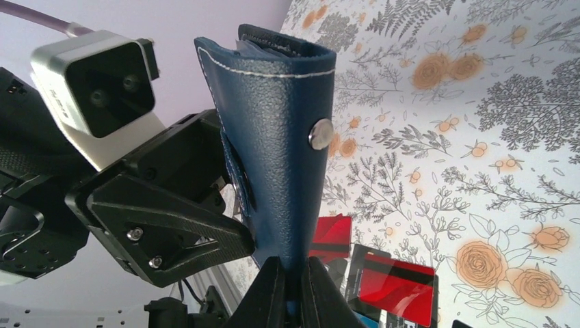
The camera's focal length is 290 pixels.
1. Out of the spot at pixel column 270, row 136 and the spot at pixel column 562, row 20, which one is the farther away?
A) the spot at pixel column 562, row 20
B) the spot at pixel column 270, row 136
A
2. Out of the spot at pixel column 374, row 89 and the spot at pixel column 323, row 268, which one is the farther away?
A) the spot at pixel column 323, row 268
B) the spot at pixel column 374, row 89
B
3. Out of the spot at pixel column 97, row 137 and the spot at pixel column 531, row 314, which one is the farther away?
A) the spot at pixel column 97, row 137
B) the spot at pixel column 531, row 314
B
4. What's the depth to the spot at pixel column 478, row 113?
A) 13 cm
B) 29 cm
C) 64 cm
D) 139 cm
B
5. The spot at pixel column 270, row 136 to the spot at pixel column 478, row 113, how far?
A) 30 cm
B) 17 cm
A
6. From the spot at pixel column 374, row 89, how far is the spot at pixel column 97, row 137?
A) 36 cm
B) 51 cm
A
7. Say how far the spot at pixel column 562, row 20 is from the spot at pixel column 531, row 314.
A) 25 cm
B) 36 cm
A
